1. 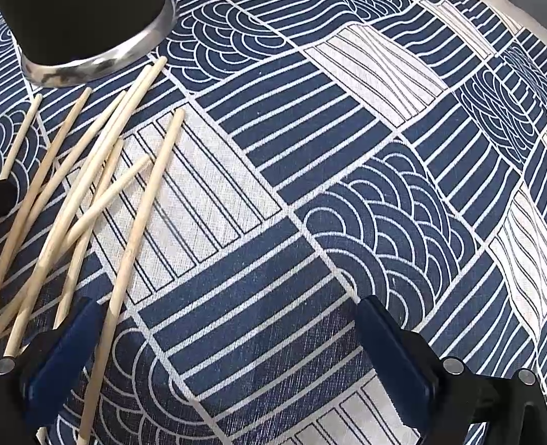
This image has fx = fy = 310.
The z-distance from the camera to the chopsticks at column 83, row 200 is 11.6 centimetres.
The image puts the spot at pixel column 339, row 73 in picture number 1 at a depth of 15.7 centimetres.
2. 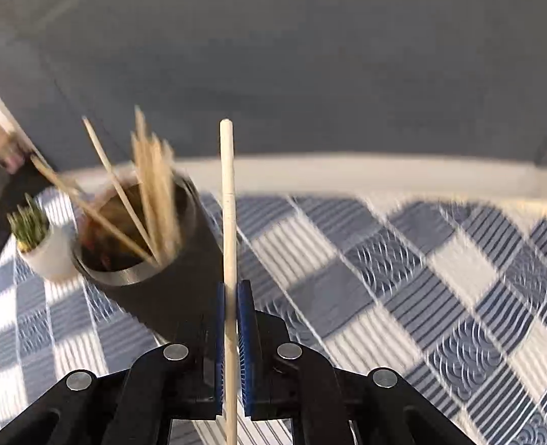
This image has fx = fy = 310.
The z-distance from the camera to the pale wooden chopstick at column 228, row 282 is 11.5 centimetres.
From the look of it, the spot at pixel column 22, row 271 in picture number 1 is 10.1 centimetres from the camera.
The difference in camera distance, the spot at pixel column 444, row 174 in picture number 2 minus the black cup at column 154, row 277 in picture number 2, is 19.2 centimetres.
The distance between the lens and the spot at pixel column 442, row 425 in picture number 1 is 5.0 centimetres.
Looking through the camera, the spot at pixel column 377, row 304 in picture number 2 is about 28.4 centimetres away.
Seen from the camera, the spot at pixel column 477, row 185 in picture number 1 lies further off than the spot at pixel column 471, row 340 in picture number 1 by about 2.8 centimetres.
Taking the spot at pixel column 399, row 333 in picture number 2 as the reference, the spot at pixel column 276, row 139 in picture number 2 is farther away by 12.9 centimetres.
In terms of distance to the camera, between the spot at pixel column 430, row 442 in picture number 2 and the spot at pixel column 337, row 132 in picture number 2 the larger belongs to the spot at pixel column 337, row 132 in picture number 2.
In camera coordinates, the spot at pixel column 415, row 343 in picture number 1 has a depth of 8.2 centimetres.
